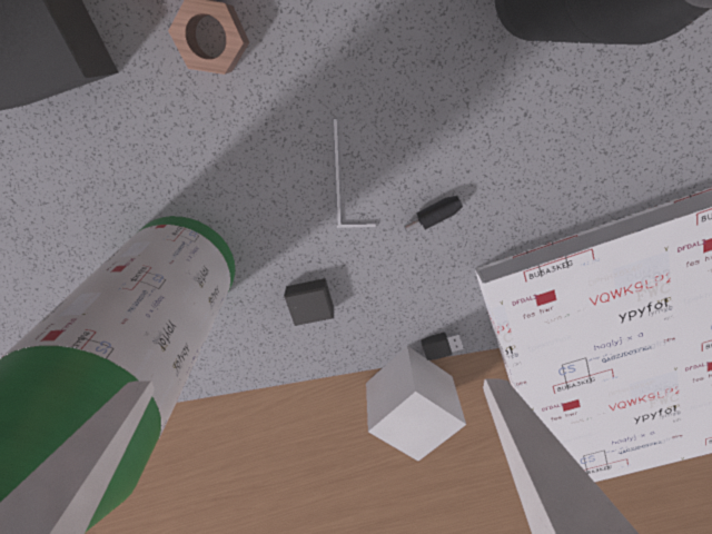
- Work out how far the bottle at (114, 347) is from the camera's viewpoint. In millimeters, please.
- 173 millimetres
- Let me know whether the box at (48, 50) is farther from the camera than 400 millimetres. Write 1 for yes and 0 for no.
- 0
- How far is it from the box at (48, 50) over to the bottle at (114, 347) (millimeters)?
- 146 millimetres
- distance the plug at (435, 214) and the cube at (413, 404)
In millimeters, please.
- 128 millimetres
